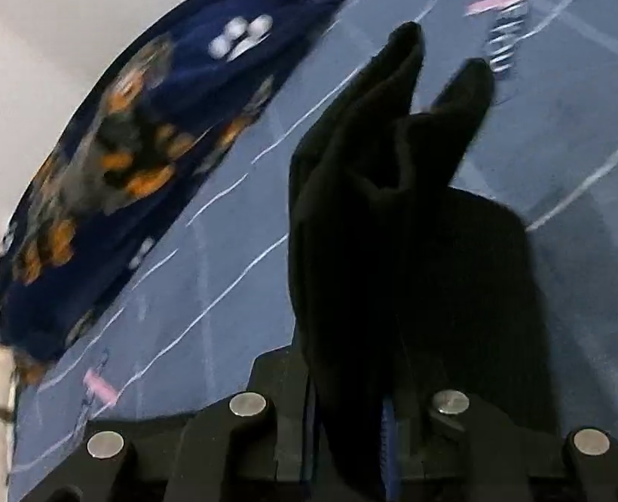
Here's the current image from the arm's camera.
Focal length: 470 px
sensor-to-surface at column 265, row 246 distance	38.2 centimetres
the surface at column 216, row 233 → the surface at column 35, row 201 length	40.9 centimetres
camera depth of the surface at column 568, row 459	6.6 centimetres
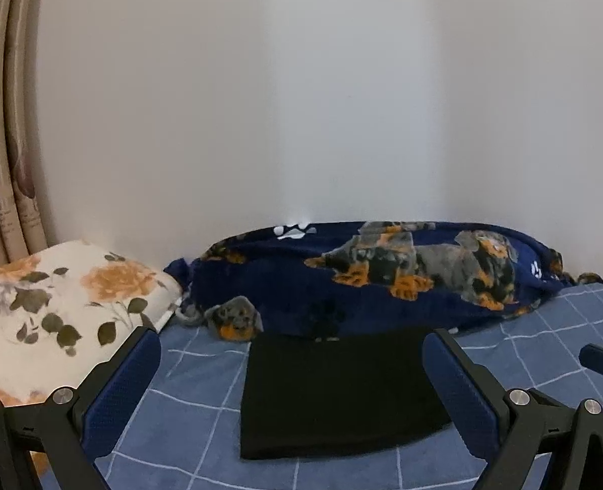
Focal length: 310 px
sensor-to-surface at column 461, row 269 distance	52.7 centimetres
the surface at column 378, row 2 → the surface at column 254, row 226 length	58.3 centimetres
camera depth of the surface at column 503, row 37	49.2 centimetres
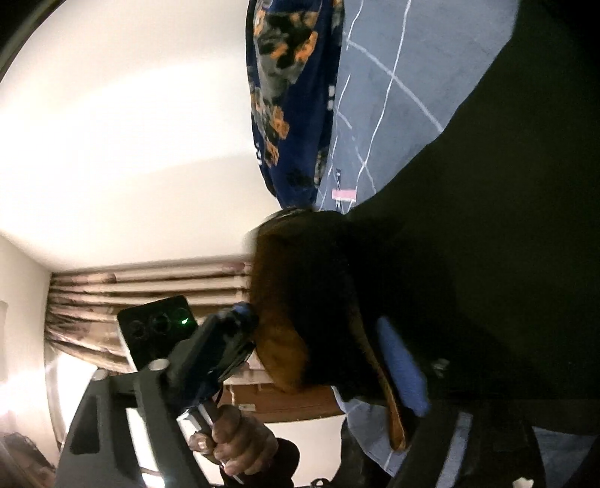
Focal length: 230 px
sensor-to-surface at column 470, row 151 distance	9.0 centimetres
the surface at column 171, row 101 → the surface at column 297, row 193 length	44.8 centimetres
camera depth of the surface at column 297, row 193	58.5 centimetres
